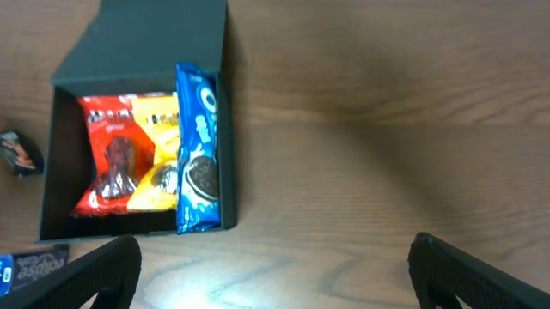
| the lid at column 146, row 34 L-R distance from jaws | 17 centimeters to the left. |
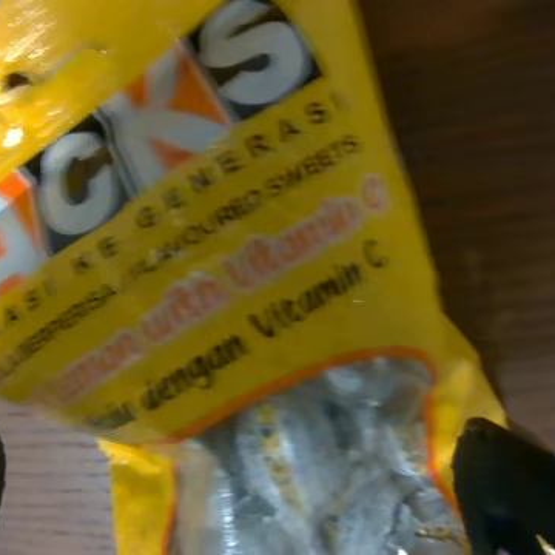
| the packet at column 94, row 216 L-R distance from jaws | 2 centimeters to the left. |
